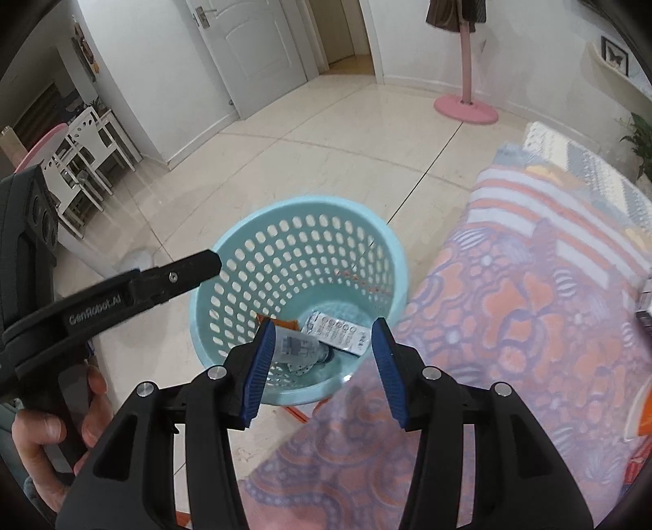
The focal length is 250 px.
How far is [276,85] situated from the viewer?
1.619 m

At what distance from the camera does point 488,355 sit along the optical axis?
12.7cm

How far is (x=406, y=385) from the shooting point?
2.88 inches

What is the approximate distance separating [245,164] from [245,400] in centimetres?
125.3

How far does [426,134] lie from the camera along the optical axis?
952 millimetres

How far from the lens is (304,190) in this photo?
2.943 ft

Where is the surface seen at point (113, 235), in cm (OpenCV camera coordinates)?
(-142.8, -20.3, 123.6)

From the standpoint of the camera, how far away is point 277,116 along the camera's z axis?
1429 mm

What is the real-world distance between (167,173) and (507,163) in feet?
6.160

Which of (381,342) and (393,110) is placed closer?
(381,342)

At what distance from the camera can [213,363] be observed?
244mm

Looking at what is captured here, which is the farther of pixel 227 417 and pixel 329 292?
pixel 329 292

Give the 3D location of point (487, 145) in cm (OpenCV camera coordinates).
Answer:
(70.5, -52.3, 83.8)

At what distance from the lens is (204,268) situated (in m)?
0.145

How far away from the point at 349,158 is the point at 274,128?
26.08 inches

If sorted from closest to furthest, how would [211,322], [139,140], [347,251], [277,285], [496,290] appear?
1. [496,290]
2. [211,322]
3. [347,251]
4. [277,285]
5. [139,140]

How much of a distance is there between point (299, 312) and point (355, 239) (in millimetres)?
241
